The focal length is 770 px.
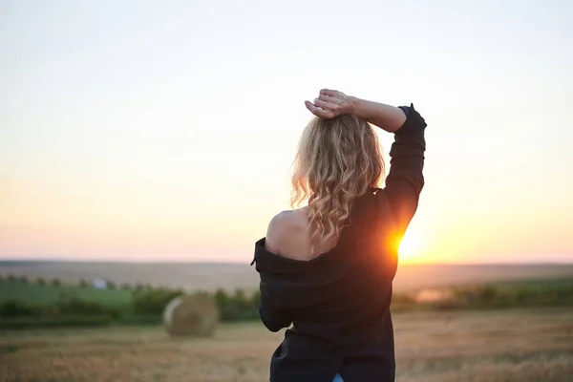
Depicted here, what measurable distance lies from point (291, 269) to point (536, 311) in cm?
1633

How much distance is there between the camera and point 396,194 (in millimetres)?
2516

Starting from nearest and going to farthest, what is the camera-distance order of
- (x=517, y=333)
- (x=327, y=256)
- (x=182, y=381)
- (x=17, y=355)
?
(x=327, y=256) → (x=182, y=381) → (x=17, y=355) → (x=517, y=333)

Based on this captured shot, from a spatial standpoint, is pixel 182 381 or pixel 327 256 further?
pixel 182 381

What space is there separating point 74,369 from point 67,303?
5596mm

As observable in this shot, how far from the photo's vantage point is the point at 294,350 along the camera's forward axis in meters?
2.44

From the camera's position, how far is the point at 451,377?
373 inches

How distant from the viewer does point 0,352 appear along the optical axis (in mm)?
11570

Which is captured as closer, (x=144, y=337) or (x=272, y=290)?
(x=272, y=290)

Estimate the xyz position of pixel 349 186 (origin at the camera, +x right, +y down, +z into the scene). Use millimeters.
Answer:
(200, -14, 2455)

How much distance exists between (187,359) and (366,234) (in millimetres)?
9339

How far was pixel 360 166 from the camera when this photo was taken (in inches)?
97.3

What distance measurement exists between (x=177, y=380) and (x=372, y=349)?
24.8ft

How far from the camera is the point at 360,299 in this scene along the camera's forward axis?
2398 millimetres

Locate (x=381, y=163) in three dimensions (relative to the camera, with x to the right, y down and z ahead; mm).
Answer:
(312, -89, 2520)

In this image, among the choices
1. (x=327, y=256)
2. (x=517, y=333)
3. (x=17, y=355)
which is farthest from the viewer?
(x=517, y=333)

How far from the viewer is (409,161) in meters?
2.65

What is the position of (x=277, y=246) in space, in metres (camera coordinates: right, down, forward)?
(-0.03, 0.18, 2.50)

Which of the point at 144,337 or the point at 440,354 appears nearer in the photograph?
the point at 440,354

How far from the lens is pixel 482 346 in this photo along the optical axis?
40.4 feet

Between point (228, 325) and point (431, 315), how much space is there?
4681mm

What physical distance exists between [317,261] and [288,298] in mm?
153

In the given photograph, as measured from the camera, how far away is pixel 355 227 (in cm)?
241
